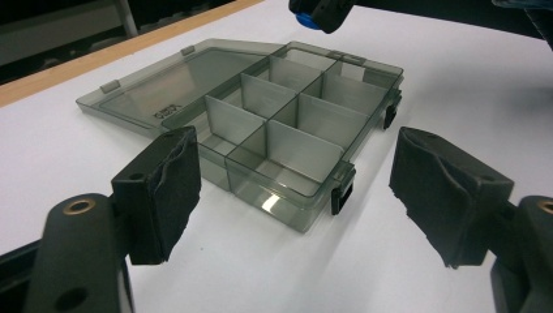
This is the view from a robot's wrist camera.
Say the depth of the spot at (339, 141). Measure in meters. Maybe 0.248 meters.
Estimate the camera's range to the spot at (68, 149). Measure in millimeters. 247 millimeters from the camera.
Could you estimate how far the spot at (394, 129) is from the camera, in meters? That's 0.274 meters.
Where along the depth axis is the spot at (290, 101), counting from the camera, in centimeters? Looks like 23.5 centimeters.
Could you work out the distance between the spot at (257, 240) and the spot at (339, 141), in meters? Roughly 0.115 meters.
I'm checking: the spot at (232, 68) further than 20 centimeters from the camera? Yes.
